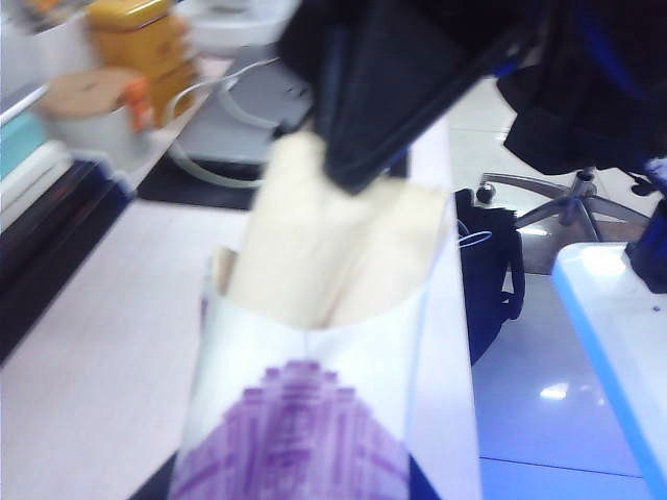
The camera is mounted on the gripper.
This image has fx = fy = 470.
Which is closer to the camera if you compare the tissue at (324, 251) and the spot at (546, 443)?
The tissue at (324, 251).
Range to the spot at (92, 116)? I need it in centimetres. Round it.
45cm.
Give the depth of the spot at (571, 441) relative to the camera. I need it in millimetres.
1051mm.
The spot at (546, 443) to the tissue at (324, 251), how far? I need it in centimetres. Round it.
113cm.
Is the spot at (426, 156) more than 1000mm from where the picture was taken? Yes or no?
No.
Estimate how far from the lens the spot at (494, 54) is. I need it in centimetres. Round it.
12cm.
